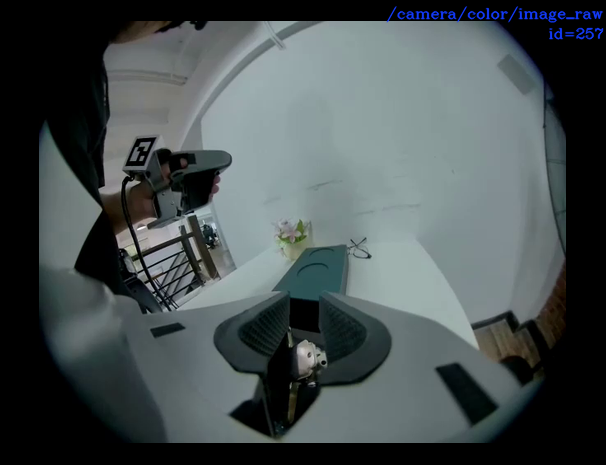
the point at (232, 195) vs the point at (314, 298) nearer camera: The point at (314, 298).
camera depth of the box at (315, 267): 321 millimetres.
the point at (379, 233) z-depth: 496 millimetres.
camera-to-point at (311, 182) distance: 575 millimetres.
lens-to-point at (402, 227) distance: 444 millimetres.
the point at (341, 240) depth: 587 millimetres.
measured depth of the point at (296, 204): 647 millimetres.
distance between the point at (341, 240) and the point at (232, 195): 840 millimetres.
